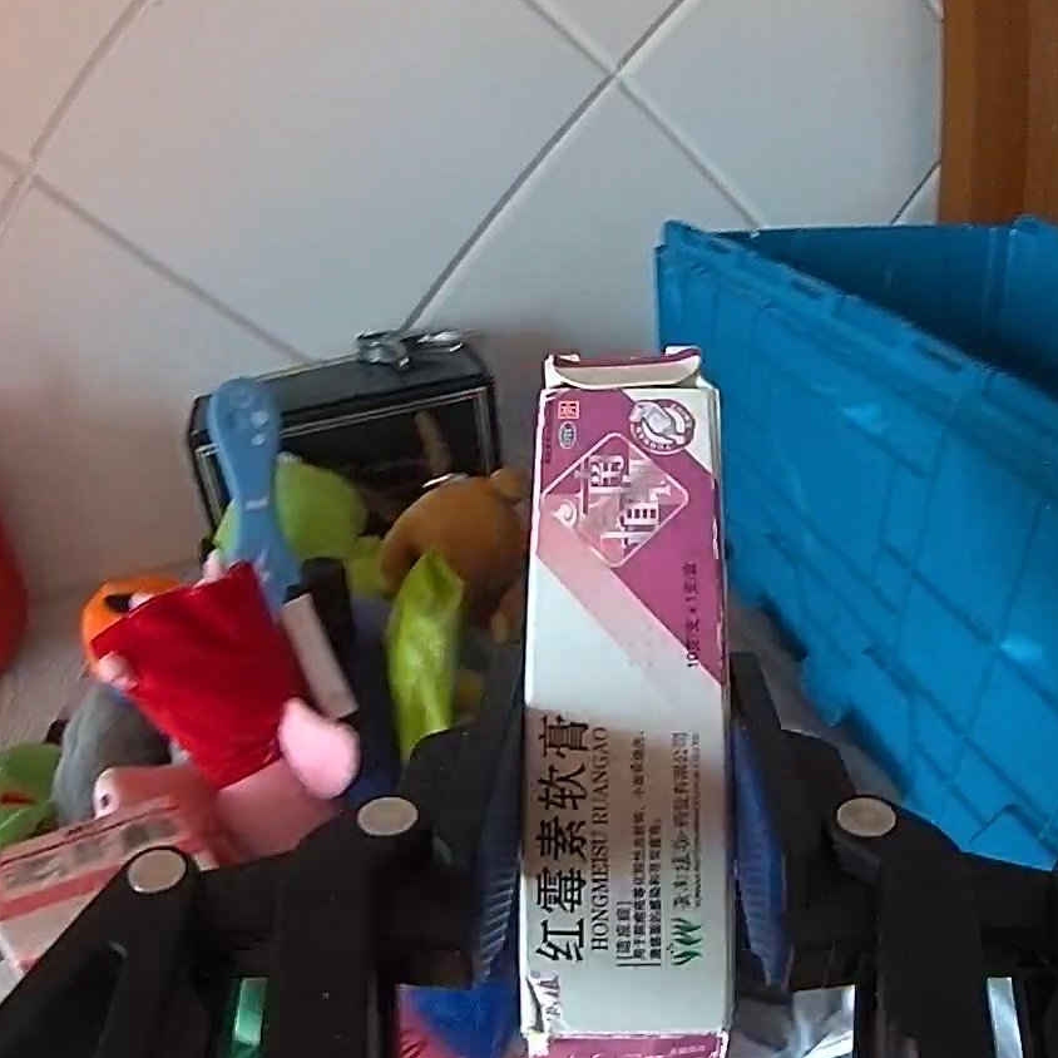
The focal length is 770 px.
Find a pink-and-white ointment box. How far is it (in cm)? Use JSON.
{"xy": [628, 706], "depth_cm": 9.8}
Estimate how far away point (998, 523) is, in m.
0.262
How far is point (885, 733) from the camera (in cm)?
35.3
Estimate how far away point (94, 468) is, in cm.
63.6
